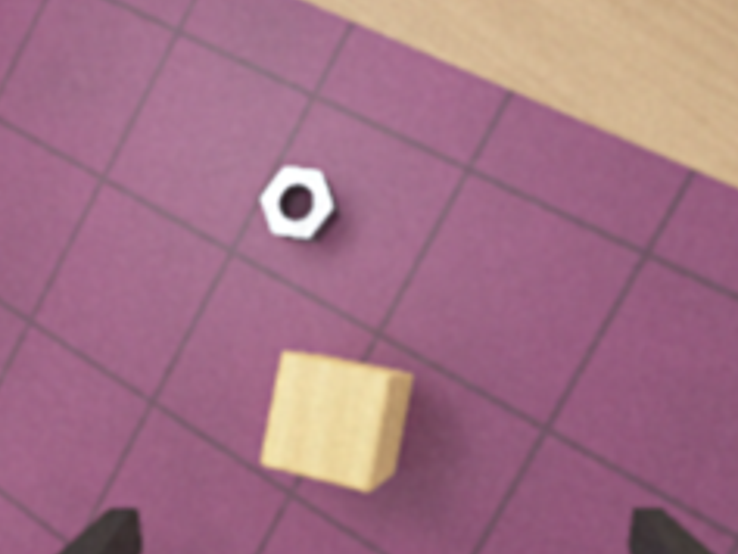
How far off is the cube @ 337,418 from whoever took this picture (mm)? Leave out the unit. 147
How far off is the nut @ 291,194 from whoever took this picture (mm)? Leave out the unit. 189
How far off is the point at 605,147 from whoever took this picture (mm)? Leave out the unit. 170
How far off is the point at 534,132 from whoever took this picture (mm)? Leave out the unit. 176
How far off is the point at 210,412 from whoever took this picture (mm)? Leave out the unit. 188
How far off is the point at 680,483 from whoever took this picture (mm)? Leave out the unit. 150
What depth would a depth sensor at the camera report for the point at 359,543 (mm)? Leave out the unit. 169
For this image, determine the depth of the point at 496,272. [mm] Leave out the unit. 172
